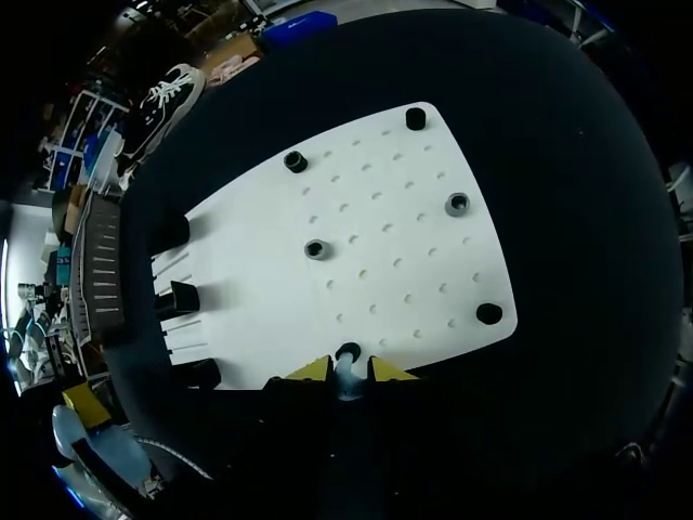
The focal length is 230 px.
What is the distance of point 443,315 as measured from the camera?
0.12m

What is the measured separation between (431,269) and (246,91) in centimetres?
24.7

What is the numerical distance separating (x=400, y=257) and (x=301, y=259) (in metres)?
0.06

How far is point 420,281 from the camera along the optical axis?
0.389 ft

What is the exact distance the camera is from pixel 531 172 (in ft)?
0.35

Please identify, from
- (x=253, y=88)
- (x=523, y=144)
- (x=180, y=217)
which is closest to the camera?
(x=523, y=144)

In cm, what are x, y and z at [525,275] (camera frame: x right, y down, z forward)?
(10.5, 0.2, 10.9)

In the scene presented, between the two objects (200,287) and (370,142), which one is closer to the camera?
(370,142)

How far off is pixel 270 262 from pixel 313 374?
8.0 centimetres

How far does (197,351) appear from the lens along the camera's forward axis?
16.0cm

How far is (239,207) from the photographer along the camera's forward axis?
14.8 cm

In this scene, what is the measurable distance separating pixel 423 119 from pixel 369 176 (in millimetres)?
51

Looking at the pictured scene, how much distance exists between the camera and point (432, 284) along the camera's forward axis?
0.384ft

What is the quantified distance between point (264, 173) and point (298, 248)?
6.3cm

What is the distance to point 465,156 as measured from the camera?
0.12 m

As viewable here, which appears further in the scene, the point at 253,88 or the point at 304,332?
the point at 253,88

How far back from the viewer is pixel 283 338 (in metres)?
0.14

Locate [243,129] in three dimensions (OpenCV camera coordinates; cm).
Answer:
(-9.8, -13.0, 16.1)

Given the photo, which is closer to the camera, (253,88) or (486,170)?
(486,170)

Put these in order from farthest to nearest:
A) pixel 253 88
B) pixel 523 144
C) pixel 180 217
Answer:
pixel 253 88, pixel 180 217, pixel 523 144

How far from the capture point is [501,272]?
10.7cm

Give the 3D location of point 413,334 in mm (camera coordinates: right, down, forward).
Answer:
(34, 34, 119)

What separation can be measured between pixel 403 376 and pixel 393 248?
6.6 cm
